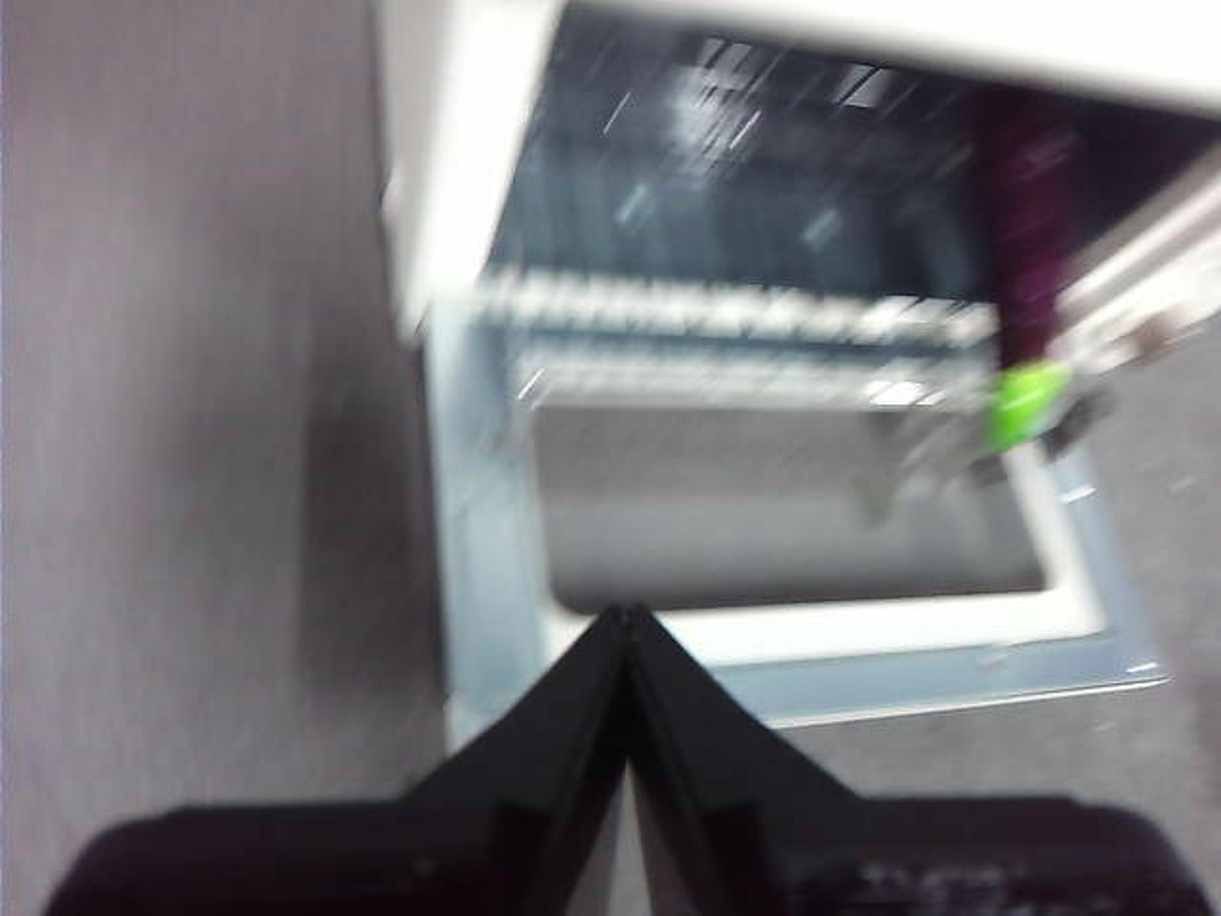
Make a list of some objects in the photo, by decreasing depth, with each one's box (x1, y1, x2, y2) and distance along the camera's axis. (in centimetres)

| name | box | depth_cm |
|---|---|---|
| white metal frame | [544, 447, 1105, 666] | 35.9 |
| bright green object | [986, 361, 1070, 452] | 32.8 |

